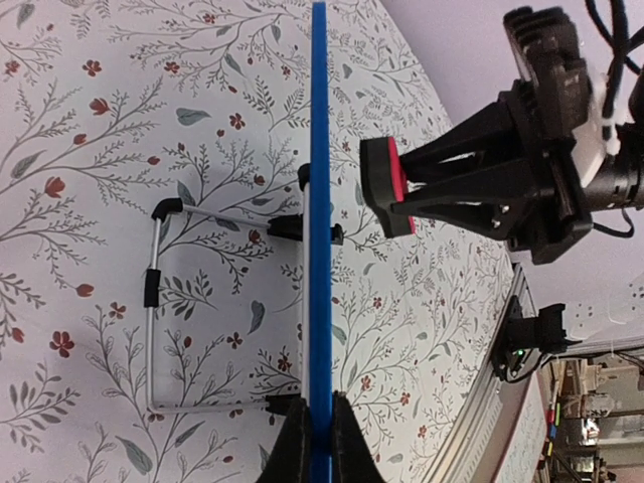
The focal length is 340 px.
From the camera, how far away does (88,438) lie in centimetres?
16.2

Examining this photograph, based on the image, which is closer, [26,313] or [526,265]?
[26,313]

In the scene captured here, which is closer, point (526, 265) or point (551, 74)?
point (551, 74)

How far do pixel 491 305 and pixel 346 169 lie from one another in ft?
1.303

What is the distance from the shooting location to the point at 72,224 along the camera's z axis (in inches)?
7.54

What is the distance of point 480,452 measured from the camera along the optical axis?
0.453m

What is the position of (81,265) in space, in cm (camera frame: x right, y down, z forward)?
(-15.8, 1.9, 19.1)

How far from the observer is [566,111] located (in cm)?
9.8

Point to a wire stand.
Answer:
(154, 292)

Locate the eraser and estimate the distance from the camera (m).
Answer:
(385, 187), 0.170 m

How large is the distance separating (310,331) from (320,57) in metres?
0.090

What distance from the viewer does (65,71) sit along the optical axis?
19.9 cm

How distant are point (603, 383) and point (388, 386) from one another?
1.329 meters

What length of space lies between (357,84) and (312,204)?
0.411 meters

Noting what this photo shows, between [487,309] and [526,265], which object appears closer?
[487,309]

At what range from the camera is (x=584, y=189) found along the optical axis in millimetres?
149

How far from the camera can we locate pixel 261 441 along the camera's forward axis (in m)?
0.242

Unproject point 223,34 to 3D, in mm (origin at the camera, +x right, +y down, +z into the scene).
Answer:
(-101, -214, 312)

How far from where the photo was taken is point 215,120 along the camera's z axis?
285 mm
